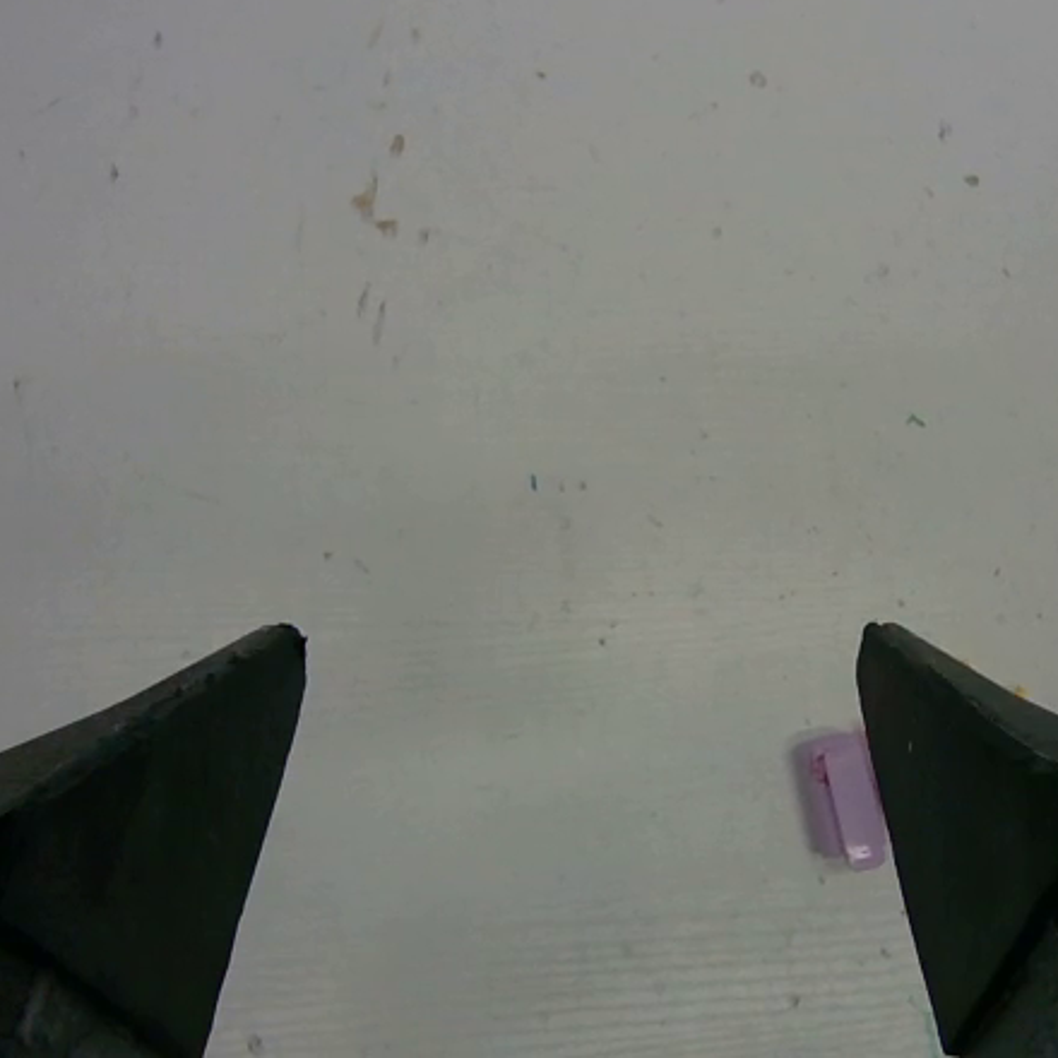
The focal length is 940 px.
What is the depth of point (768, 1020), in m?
0.31
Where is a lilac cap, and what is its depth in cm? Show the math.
Pixel: (840, 780)
Edge pixels: (833, 733), (855, 868)
Apparent size = sqrt((855 - 833)^2 + (868 - 733)^2) = 137 px
Actual size: about 4.5 cm
Depth = focal length * actual size / apparent size = 940 * 4.5 / 137 = 30.9 cm
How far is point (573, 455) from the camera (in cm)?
35.5
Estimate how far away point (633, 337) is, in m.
0.37
